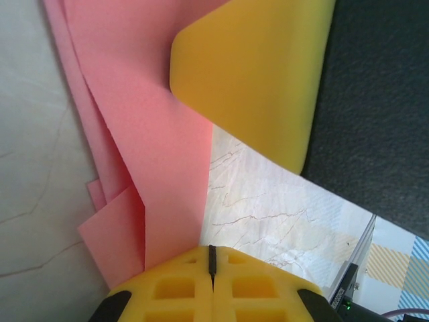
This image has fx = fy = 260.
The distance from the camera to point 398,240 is 22in.
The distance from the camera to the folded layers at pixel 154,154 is 3in.
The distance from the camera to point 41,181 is 2in.
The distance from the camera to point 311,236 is 8in.
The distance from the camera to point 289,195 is 6in.
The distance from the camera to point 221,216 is 4in.
